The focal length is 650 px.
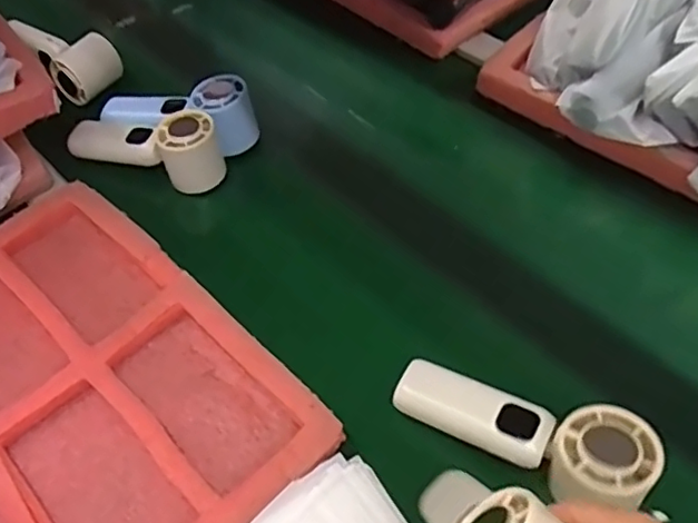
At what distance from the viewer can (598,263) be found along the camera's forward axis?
26.45 inches

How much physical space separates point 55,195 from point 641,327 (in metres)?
0.564

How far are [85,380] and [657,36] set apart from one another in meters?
0.551

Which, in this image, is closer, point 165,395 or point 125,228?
point 165,395

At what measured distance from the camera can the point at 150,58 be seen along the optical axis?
1.481 metres

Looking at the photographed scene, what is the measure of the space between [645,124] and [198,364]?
41.7 centimetres

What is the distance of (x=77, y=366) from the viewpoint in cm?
44.7

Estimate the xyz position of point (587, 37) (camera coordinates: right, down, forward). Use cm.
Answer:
(19.3, -18.7, 60.0)

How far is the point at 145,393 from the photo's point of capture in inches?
18.11

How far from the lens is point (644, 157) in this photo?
608 millimetres

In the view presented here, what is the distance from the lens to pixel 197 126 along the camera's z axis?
0.570m

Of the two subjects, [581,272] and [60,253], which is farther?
[581,272]

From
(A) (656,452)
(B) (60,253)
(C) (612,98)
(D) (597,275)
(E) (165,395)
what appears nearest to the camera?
(A) (656,452)

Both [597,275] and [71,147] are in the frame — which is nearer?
[71,147]

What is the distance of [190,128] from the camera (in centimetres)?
57.5

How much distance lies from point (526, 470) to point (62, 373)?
0.318 metres

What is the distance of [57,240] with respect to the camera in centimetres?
53.4

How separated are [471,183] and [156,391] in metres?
0.416

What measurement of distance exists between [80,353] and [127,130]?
246mm

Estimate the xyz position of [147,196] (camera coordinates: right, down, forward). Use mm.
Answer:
(-204, -66, 638)

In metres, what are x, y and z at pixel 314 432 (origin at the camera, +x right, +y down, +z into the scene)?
(-0.024, 0.114, 0.432)

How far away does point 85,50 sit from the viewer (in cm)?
66.0

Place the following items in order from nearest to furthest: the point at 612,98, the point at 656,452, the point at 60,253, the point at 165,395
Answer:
the point at 656,452
the point at 165,395
the point at 60,253
the point at 612,98
